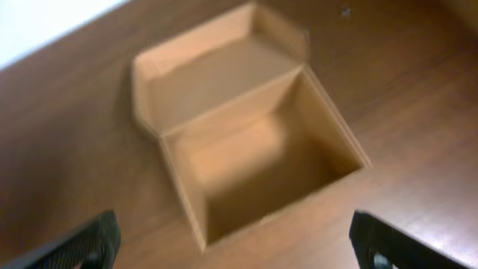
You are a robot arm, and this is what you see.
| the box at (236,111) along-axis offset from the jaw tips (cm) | 23.2 |
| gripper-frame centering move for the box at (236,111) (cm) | left: 0.2, down: 3.6 |
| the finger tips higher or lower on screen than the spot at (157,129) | lower |
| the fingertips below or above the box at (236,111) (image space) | below |
